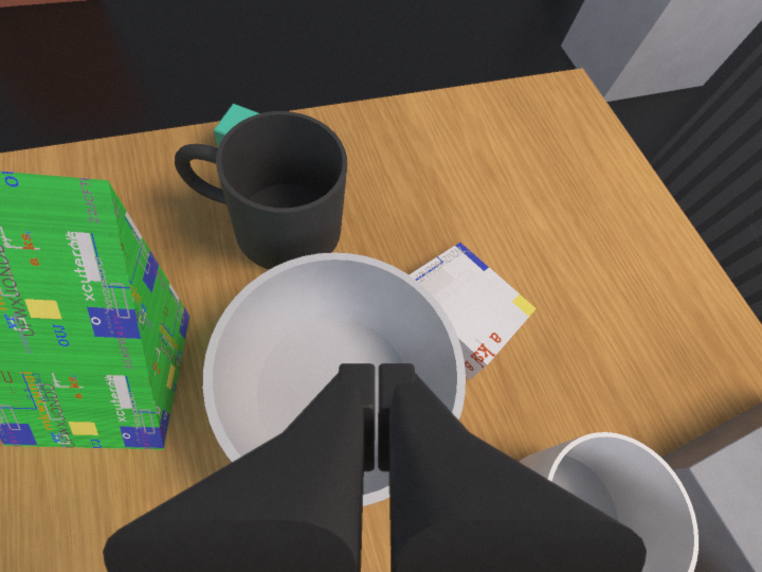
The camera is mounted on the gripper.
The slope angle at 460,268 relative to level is 24 degrees.
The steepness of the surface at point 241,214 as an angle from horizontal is 90 degrees.
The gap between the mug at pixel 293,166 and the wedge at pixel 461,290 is 5.9 cm.
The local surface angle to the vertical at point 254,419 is 39 degrees.
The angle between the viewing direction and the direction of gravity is 27 degrees.
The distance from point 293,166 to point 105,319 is 18.0 cm.
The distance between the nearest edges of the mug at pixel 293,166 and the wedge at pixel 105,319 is 5.8 cm.
